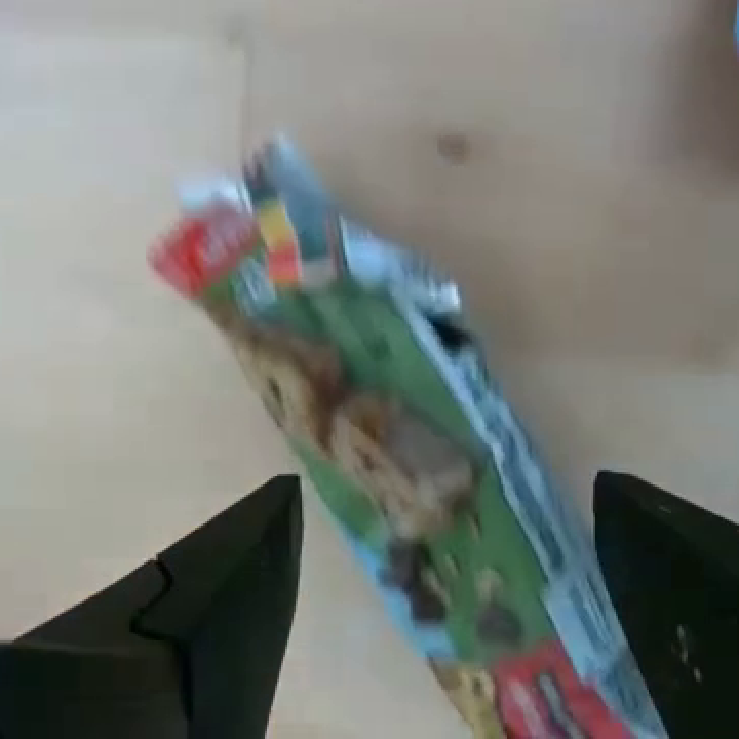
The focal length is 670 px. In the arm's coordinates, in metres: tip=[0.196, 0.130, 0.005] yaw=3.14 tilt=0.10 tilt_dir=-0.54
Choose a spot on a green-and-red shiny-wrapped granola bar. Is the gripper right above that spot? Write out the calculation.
Green-and-red shiny-wrapped granola bar: pixel (389, 444)
Spot straight below the gripper: (442, 470)
Error right in the picture: about -0.009 m
Error up in the picture: about 0.005 m
Picture right, in the arm's axes = (cos(yaw), sin(yaw)) = (cos(3.14), sin(3.14)) = (-1.000, 0.002)
Picture up, in the arm's axes = (-sin(yaw), cos(yaw)) = (-0.002, -1.000)
Move = error right * picture right + error up * picture up = -0.009 * (-1.000, 0.002) + 0.005 * (-0.002, -1.000) = (0.009, -0.005) m
New position = tip + move = (0.196, 0.130) + (0.009, -0.005) = (0.205, 0.125) m
Distance to move = sqrt(0.009^2 + (-0.005)^2) = 0.010 m
Lined up (within 0.02 m)? 0.010 < 0.02, so yes
